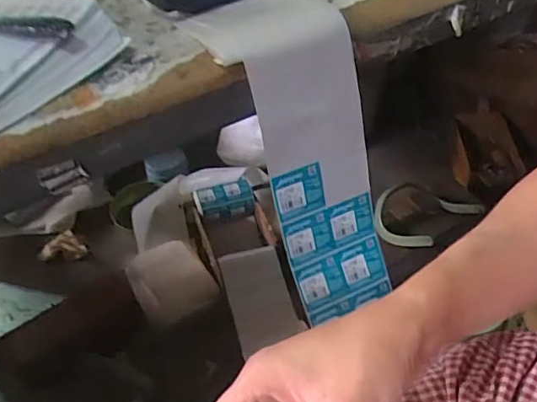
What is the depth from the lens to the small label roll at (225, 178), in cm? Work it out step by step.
Edges: (181, 200), (264, 172)
Real size across the view ≈ 18.9 cm
Size in the image = sqrt((264 - 181)^2 + (200 - 172)^2) = 88 px
Focal length ≈ 530 px
Depth = focal length * real size / size in the image = 530 * 18.9 / 88 = 113.8 cm
